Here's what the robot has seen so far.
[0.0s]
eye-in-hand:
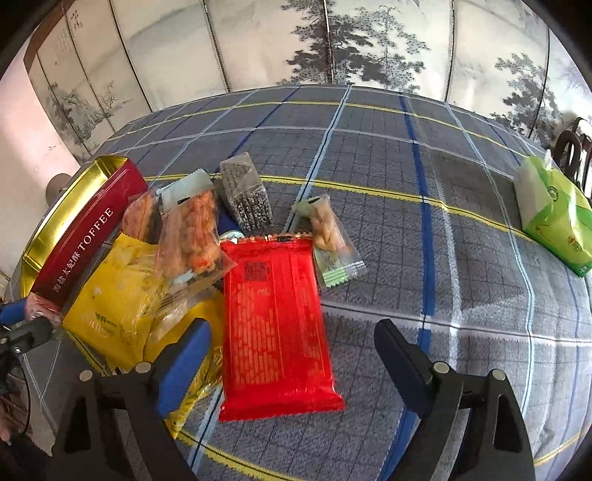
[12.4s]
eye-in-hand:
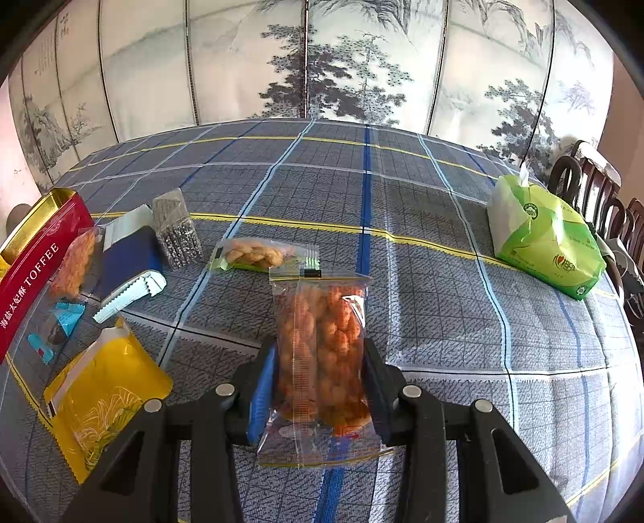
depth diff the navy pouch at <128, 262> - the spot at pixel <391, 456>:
5.3 cm
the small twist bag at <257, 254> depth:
15.5 cm
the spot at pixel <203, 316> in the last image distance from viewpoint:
13.8 cm
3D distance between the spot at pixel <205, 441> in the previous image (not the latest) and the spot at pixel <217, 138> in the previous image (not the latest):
34.0 cm
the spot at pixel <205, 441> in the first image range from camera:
9.3 cm
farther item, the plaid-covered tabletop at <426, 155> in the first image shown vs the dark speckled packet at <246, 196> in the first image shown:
the plaid-covered tabletop
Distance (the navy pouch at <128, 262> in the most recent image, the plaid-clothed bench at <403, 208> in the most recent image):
23.6 cm
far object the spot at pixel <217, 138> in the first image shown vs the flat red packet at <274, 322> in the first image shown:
the spot at pixel <217, 138> in the first image shown
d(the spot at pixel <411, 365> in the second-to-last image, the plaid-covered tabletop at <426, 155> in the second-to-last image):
23.1 cm
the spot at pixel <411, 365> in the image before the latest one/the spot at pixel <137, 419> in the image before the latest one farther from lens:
the spot at pixel <411, 365> in the image before the latest one
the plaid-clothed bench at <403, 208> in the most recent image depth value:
21.5 cm
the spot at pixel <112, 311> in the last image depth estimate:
12.6 cm
